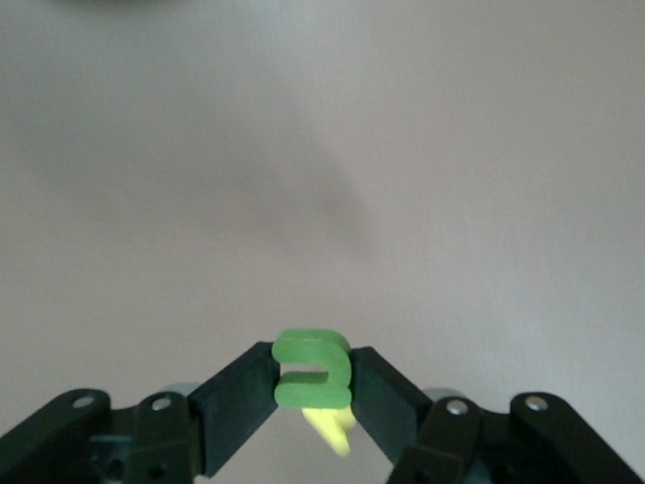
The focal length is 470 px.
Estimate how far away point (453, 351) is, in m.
0.24
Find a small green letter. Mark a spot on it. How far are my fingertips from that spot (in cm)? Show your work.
Where the fingertips would meet: pixel (315, 378), depth: about 16.4 cm
Small green letter: pixel (323, 348), depth: about 14.0 cm
Forward = object depth - fingertip depth = 14.0 - 16.4 = -2.4 cm
Right of the fingertips: about 0.4 cm
Down from the fingertips: about -1.8 cm
Total distance = sqrt(forward^2 + right^2 + down^2) = sqrt((-2.4)^2 + 0.4^2 + (-1.8)^2) = 3.0 cm
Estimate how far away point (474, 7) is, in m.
0.23
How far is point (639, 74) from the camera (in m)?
0.23
